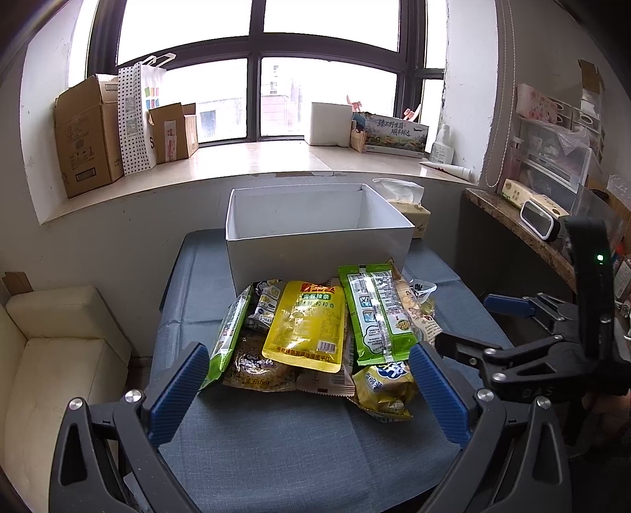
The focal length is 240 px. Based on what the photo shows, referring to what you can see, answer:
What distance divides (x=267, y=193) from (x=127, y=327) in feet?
2.369

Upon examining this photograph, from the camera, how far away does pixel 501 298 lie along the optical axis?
0.631 feet

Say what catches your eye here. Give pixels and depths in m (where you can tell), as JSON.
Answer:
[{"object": "blue-clothed table", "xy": [299, 442], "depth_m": 0.218}, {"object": "green-and-white packet", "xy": [377, 313], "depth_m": 0.281}, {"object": "stone shelf", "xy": [524, 233]}, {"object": "yellow pouch", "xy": [305, 328], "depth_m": 0.278}, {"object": "open white box", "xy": [315, 221], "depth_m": 0.533}, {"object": "cream sofa", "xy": [50, 362]}]

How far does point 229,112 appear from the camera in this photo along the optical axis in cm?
84.2

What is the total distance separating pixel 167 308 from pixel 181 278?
0.243ft

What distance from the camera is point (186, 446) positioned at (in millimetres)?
194

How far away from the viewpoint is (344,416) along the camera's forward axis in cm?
24.4

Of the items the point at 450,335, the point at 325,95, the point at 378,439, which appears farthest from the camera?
the point at 325,95

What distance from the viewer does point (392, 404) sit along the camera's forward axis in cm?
21.5

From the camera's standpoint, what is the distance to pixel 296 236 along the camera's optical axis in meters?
0.320

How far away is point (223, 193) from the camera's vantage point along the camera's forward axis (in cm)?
52.1

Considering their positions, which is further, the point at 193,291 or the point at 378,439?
the point at 193,291

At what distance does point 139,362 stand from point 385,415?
3.399 feet

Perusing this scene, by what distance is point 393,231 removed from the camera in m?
0.352

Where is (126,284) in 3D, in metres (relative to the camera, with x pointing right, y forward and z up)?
(-0.568, 0.586, -0.033)

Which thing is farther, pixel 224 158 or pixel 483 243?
pixel 483 243

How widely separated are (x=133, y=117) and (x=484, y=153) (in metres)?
1.176

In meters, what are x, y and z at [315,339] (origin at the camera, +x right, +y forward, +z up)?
(0.005, 0.270, -0.075)
